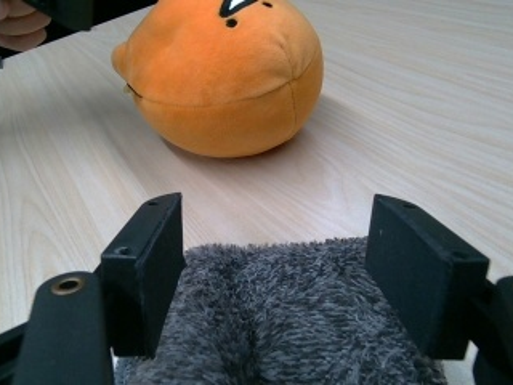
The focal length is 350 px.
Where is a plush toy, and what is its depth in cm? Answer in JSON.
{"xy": [217, 61], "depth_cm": 19.4}
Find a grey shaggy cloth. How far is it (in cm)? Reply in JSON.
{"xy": [281, 318], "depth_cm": 13.7}
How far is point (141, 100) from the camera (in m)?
0.23
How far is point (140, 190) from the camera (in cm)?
25.4
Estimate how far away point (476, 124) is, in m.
0.25
